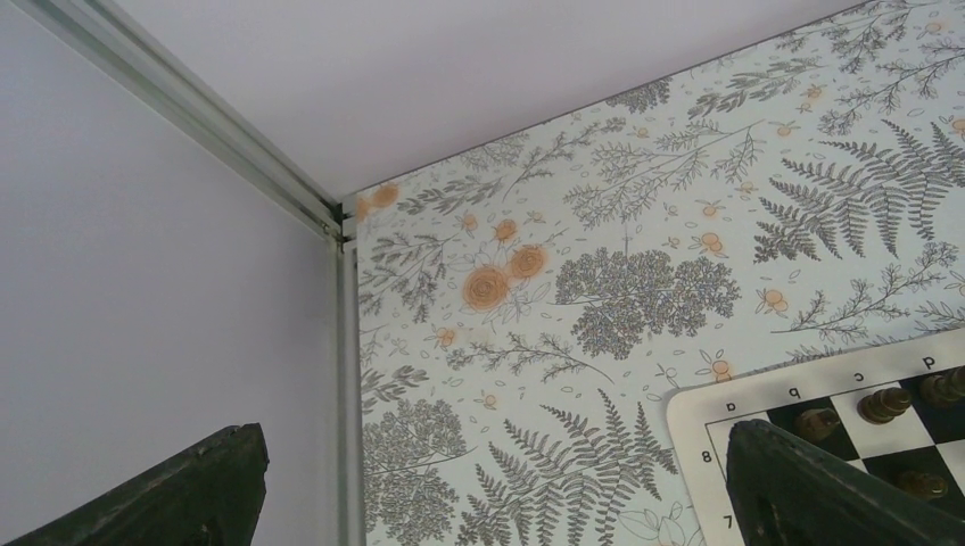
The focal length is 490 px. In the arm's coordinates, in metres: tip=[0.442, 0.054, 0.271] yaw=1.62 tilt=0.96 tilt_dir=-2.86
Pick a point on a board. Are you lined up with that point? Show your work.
Board: pixel (920, 443)
Where the gripper would land if lowered straight down: (627, 506)
Error right in the image ≈ 0.164 m
Error up in the image ≈ 0.029 m
Image right, in the arm's axes = (cos(yaw), sin(yaw)) = (cos(1.62), sin(1.62)) = (-0.049, 0.999)
Image up, in the arm's axes = (-sin(yaw), cos(yaw)) = (-0.999, -0.049)
Move = error right · image right + error up · image up = 0.164 · (-0.049, 0.999) + 0.029 · (-0.999, -0.049) = (-0.037, 0.162) m
Goal = tip + move = (0.442, 0.054) + (-0.037, 0.162) = (0.405, 0.216) m
Distance to move = √((-0.037)² + 0.162²) = 0.166 m
Lined up (within 0.02 m)? 0.166 ≥ 0.02, so no
